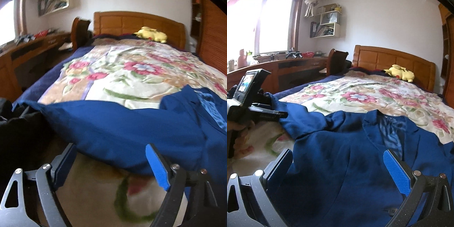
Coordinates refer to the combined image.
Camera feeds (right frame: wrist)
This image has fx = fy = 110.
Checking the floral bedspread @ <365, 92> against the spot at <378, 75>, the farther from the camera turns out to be the spot at <378, 75>.
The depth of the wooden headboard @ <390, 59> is 55 inches.
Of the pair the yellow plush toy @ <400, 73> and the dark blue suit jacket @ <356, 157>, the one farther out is the yellow plush toy.
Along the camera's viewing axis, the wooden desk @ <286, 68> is 42 inches out.
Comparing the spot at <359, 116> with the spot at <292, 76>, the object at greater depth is the spot at <292, 76>.
